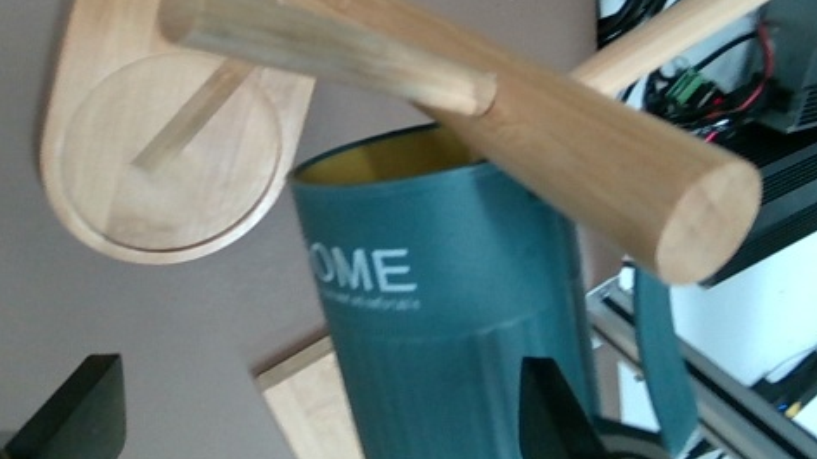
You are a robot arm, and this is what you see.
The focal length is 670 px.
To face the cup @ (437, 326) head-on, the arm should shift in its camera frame up.
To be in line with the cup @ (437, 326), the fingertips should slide 2.8cm right.
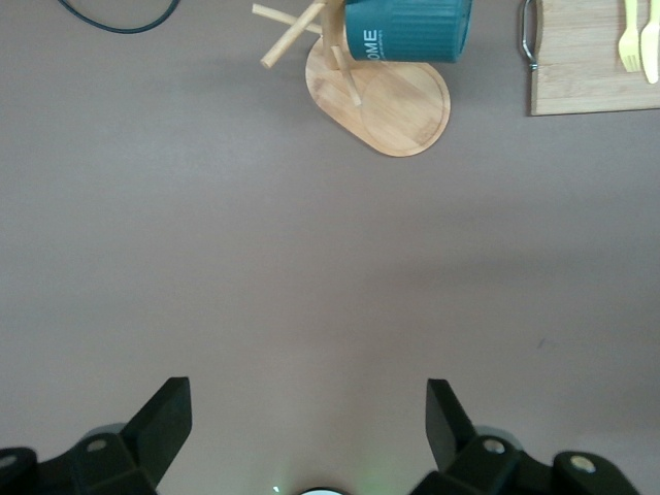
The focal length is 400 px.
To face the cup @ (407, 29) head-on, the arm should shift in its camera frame up.
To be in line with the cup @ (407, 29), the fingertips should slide 7.3cm right.
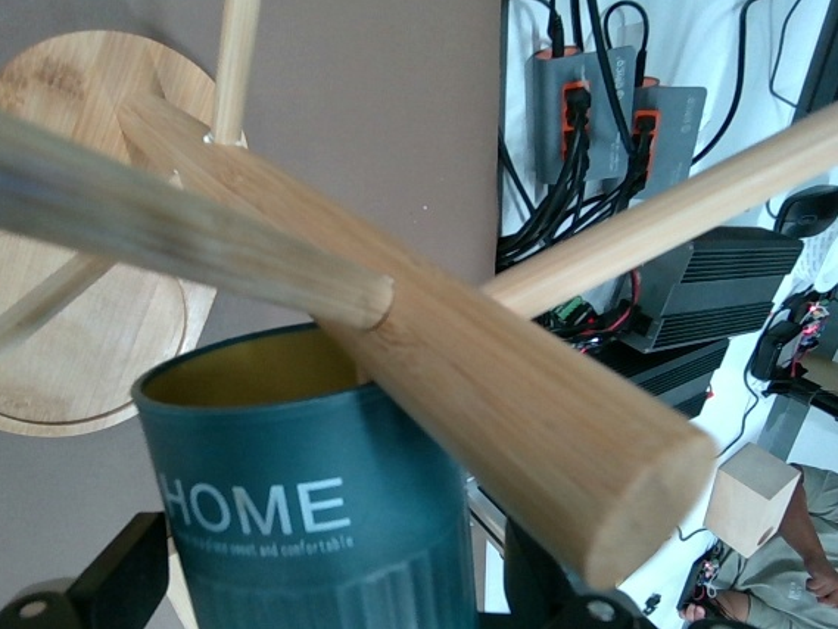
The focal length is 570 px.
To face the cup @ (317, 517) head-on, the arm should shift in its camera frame up.
